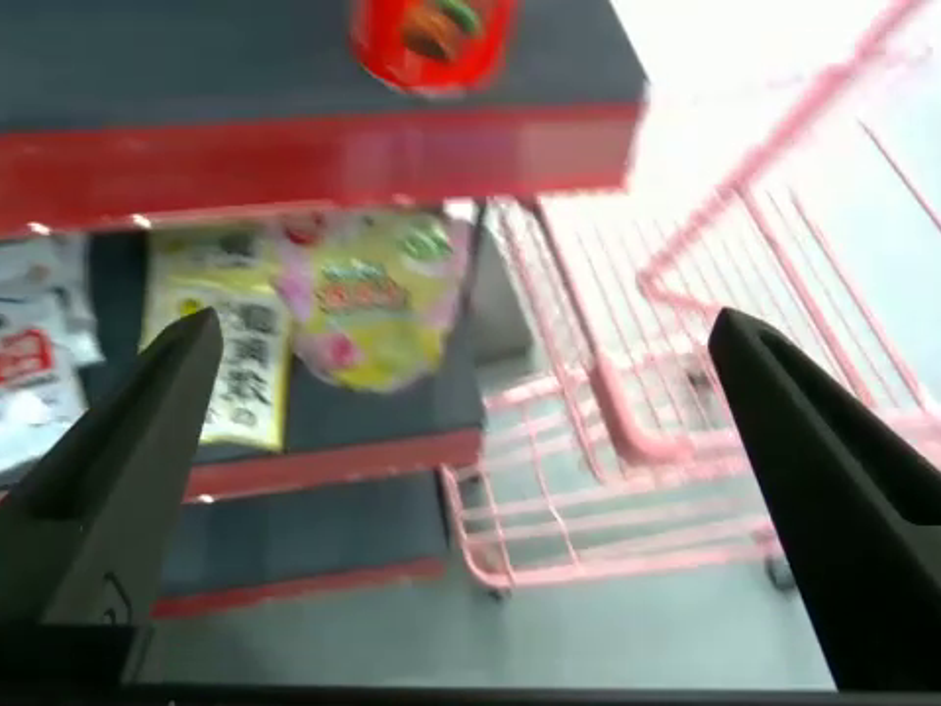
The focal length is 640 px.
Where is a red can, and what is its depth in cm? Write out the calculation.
Pixel: (430, 42)
Endpoints: (355, 47), (504, 47)
Span in pixels = 504 - 355 = 149 px
Physical span: about 6.0 cm
Depth = focal length * physical span / span in pixels = 640 * 6.0 / 149 = 25.8 cm
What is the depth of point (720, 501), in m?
1.169
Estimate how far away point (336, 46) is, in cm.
27.0
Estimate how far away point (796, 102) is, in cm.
65.6
